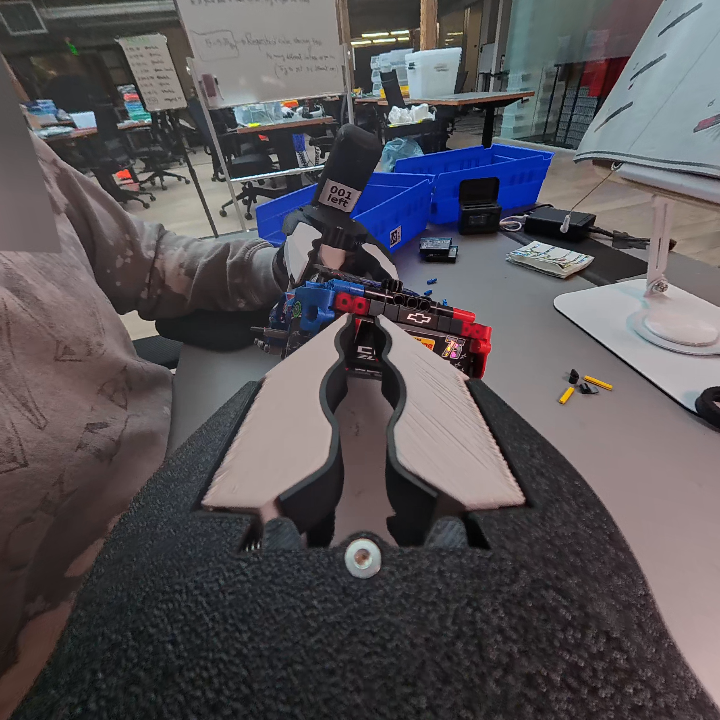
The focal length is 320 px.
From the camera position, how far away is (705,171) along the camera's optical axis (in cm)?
23.8

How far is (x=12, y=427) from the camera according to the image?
20.0 cm

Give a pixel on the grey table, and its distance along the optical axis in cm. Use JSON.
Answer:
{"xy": [608, 486], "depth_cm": 24.2}

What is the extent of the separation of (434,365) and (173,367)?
0.470 m

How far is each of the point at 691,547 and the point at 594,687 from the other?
262 millimetres

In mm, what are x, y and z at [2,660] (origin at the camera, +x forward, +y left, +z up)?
(200, 207, -174)

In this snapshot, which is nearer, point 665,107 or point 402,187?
point 665,107

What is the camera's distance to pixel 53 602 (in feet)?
0.730

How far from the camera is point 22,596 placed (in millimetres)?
204

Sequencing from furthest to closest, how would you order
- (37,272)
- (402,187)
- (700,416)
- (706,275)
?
(402,187) → (706,275) → (700,416) → (37,272)

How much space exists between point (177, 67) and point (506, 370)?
628.1 cm

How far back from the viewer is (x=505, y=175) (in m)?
0.662

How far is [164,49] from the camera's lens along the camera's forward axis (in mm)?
1787

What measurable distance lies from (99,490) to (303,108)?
3349 mm

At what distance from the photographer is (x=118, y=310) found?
17.12 inches

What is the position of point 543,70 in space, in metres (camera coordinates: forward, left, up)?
(4.383, -2.594, 4.089)

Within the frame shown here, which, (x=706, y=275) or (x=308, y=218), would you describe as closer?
(x=308, y=218)

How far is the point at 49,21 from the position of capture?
4430 mm
